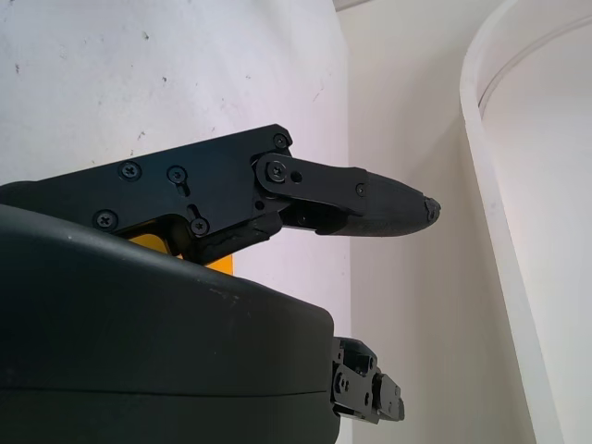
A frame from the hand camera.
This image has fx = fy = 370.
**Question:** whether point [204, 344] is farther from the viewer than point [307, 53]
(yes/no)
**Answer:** no

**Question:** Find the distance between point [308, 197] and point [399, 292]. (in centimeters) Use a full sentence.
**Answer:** As the crow flies, point [308, 197] to point [399, 292] is 65.9 cm.

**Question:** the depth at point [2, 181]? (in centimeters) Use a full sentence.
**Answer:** Point [2, 181] appears at a camera distance of 13.5 cm.

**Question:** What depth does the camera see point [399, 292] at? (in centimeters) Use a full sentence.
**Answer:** As far as I can tell, point [399, 292] is 71.1 cm from the camera.

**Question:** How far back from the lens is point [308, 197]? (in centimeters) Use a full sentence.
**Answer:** Point [308, 197] has a depth from the camera of 9.5 cm.

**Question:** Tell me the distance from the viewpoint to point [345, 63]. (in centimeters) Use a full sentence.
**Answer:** Measured from the camera, point [345, 63] is 84.3 cm away.

